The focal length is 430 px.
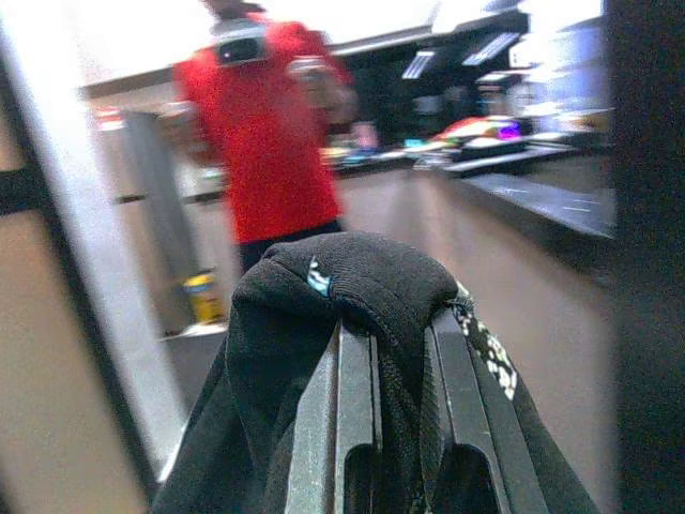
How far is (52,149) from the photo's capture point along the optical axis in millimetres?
930

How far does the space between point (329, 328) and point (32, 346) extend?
100.6cm

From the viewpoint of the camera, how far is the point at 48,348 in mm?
891

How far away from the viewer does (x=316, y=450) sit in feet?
0.215

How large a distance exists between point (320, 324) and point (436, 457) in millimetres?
39

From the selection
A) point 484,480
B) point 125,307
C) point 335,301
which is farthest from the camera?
point 125,307

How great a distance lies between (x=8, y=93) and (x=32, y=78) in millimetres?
71

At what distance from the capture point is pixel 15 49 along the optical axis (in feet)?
2.863

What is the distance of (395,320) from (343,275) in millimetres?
17

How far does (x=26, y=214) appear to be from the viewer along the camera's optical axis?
2.858 feet

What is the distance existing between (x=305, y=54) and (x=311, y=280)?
1038mm

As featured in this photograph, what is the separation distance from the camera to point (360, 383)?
7.4 cm

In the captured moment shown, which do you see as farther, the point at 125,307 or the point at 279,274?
the point at 125,307

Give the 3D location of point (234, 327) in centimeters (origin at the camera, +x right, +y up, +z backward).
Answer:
(-2.9, -1.9, -11.2)

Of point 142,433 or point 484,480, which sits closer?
point 484,480

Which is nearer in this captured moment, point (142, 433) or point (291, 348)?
point (291, 348)

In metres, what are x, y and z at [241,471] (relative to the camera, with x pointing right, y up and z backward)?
(-0.030, -0.063, -0.124)

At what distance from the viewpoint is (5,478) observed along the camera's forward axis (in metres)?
0.818

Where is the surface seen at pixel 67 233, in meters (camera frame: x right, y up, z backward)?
(-0.613, 0.041, -0.946)

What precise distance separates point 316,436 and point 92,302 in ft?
3.581

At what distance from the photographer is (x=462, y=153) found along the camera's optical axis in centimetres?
109.4

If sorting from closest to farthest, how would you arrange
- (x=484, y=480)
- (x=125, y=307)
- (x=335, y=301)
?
(x=484, y=480) < (x=335, y=301) < (x=125, y=307)

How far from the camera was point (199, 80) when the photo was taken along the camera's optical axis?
1.012 meters
